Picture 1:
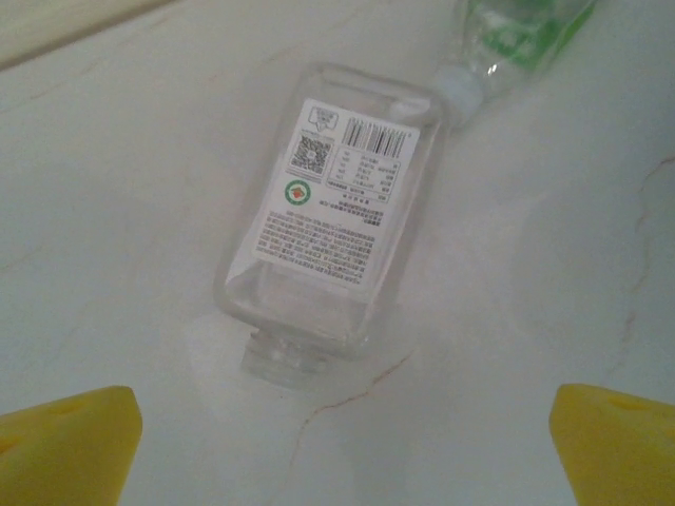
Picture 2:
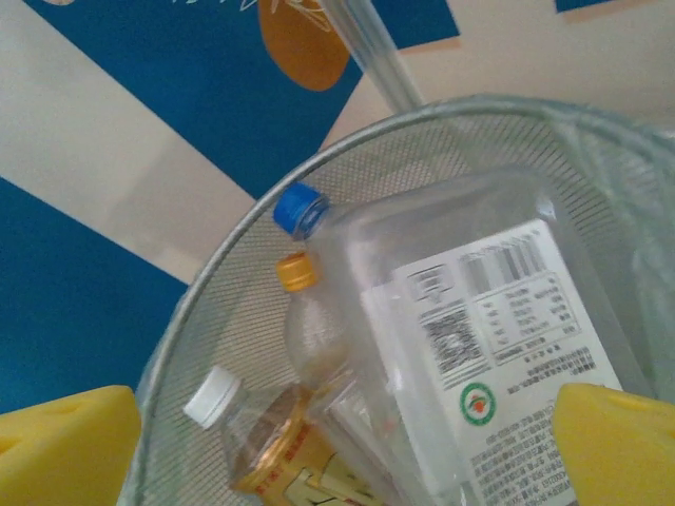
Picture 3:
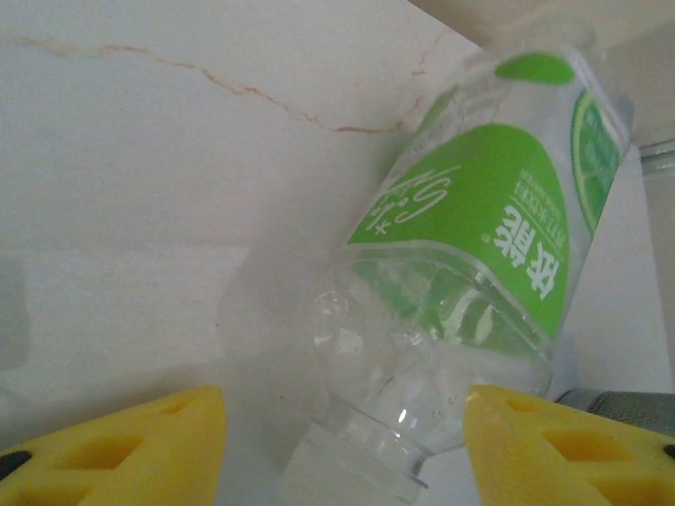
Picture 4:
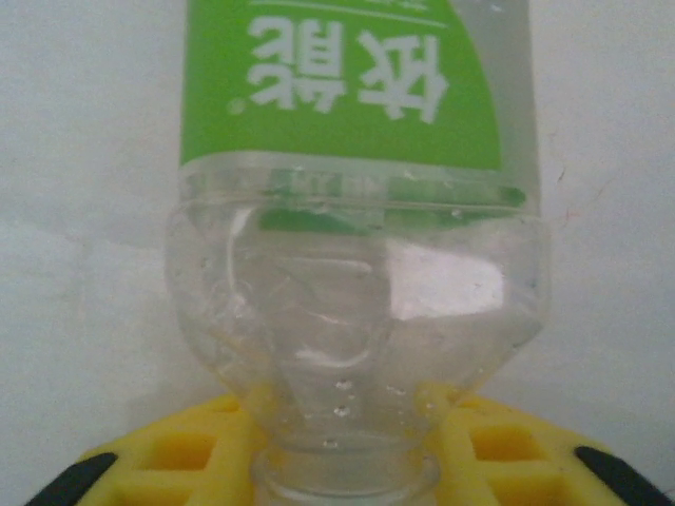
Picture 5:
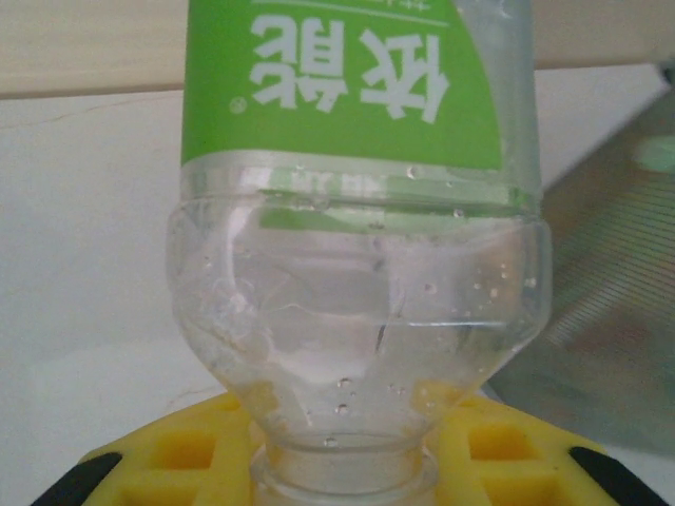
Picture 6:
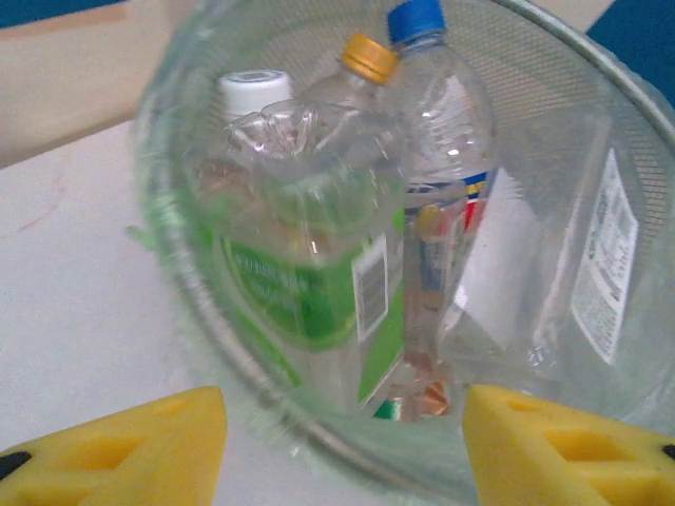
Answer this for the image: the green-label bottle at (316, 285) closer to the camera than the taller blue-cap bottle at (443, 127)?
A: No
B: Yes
B
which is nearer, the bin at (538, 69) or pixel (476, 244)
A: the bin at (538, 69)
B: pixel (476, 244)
B
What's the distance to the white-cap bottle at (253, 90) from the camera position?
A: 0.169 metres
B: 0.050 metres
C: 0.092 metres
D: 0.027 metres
A
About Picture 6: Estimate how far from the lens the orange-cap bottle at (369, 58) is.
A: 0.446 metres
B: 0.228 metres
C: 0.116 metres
B
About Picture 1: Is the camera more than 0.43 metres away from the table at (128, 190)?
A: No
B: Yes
A
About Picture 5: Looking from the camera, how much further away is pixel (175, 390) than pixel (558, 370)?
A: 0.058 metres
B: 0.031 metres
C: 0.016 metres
A
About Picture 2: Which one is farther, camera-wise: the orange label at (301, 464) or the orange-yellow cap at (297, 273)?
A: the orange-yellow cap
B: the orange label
A
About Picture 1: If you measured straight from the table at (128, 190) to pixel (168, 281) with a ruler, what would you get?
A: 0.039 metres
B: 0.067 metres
B
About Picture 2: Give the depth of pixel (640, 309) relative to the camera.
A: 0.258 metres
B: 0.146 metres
B
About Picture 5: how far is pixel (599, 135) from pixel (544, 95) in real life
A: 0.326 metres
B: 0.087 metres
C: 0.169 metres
B
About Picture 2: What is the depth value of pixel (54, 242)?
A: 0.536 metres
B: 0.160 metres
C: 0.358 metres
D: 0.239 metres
C
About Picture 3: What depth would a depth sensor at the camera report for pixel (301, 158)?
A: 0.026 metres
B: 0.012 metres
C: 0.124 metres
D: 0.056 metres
C
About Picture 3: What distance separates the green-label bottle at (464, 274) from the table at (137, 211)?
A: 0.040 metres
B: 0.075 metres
B
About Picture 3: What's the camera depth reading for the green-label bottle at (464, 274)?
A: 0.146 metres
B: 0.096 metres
B
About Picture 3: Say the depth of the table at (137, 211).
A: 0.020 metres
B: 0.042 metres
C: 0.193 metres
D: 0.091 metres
D
